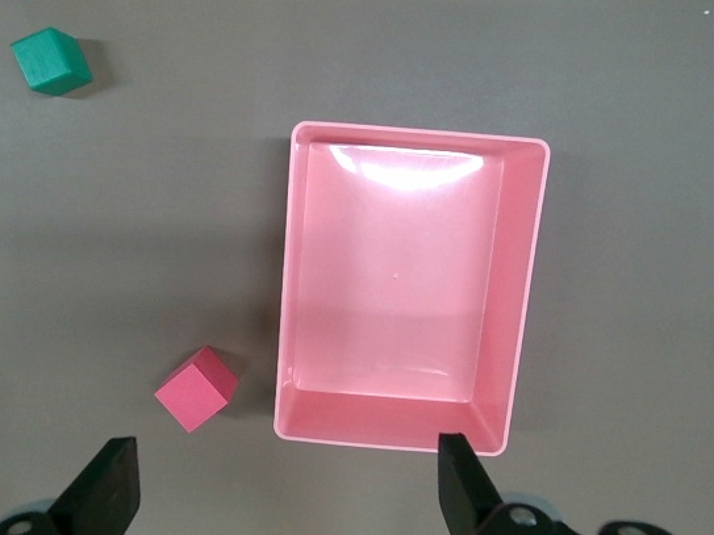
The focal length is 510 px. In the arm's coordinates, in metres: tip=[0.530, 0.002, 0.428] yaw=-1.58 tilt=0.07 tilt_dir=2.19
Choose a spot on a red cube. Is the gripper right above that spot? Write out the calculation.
Red cube: pixel (195, 388)
Going straight down, the gripper lands at: (330, 251)
Offset right in the picture ≈ -0.149 m
Offset up in the picture ≈ -0.143 m
Picture right, in the arm's axes = (cos(yaw), sin(yaw)) = (cos(-1.58), sin(-1.58)) = (-0.009, -1.000)
Picture up, in the arm's axes = (-sin(yaw), cos(yaw)) = (1.000, -0.009)
Move = offset right × picture right + offset up × picture up = -0.149 × (-0.009, -1.000) + (-0.143) × (1.000, -0.009) = (-0.142, 0.150) m
Goal = tip + move = (0.530, 0.002) + (-0.142, 0.150) = (0.388, 0.152) m
Distance to move = √((-0.142)² + 0.150²) = 0.207 m
Lined up (within 0.02 m)? 0.207 ≥ 0.02, so no
